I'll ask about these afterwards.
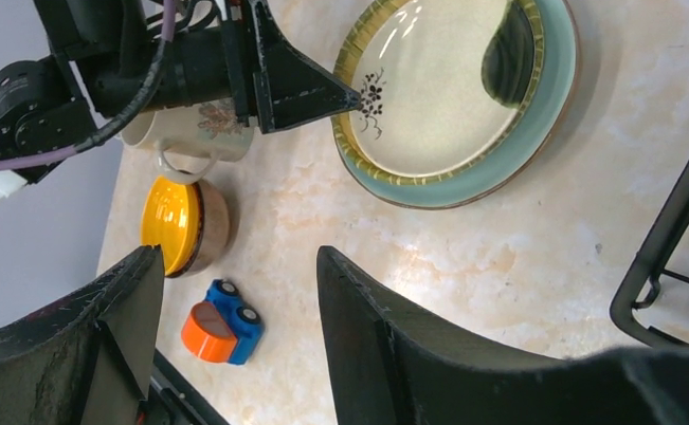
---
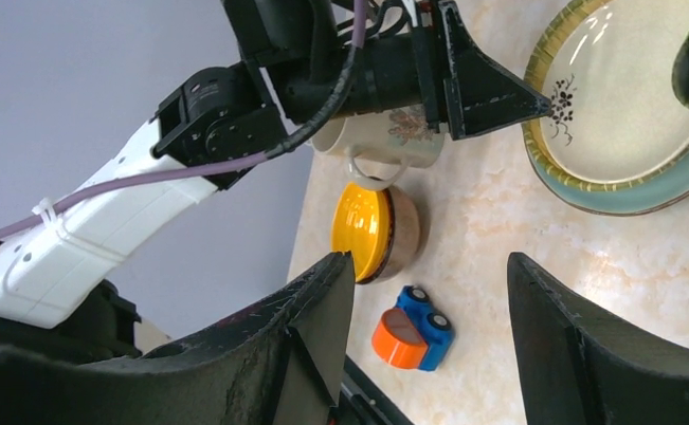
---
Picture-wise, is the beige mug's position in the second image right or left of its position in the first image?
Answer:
Right
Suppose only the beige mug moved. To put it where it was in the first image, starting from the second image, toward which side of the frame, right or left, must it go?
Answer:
Left
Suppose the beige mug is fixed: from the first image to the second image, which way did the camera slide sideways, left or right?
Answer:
Left
